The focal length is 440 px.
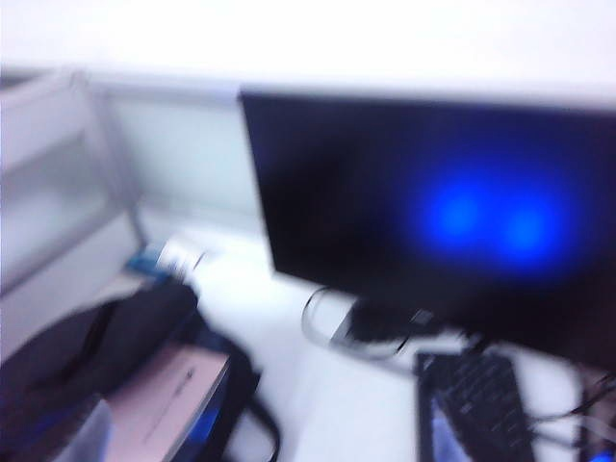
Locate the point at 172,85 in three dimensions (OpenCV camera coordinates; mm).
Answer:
(-242, -248, 755)

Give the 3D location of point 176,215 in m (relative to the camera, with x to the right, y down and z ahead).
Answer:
(-0.311, -0.033, 0.996)

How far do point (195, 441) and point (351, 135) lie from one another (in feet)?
1.45

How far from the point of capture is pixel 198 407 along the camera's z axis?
24.04 inches

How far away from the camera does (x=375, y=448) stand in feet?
1.92

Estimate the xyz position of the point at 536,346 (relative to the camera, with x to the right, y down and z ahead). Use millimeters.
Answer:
(287, 151, 567)

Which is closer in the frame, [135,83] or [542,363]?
[542,363]

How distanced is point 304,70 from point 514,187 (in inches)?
12.69

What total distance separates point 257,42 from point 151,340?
0.45 meters

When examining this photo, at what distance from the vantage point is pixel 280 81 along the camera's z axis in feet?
2.10

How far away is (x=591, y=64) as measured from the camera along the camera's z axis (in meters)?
0.42

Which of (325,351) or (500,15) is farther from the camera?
(325,351)

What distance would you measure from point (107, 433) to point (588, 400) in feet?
2.26

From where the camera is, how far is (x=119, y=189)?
0.99m

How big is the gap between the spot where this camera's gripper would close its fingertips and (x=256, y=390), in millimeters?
580

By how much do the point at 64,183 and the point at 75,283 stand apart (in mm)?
216

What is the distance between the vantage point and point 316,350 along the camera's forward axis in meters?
0.72

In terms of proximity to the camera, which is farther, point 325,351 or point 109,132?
point 109,132

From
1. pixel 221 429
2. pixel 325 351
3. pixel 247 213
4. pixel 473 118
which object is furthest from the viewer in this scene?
pixel 247 213

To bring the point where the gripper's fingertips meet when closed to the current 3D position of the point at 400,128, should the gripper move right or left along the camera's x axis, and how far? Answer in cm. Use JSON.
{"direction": "right", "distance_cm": 10.4}

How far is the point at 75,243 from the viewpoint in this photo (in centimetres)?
92.9

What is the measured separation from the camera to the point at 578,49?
42.2 cm

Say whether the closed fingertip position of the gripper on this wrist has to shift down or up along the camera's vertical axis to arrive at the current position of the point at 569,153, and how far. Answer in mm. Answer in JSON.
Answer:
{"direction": "up", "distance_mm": 108}

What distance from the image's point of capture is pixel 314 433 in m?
0.61

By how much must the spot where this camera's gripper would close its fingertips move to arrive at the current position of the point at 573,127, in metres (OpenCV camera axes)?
(0.242, -0.129, 0.299)

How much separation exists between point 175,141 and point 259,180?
31.4 cm

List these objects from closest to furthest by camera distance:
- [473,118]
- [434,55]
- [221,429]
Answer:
[473,118], [434,55], [221,429]
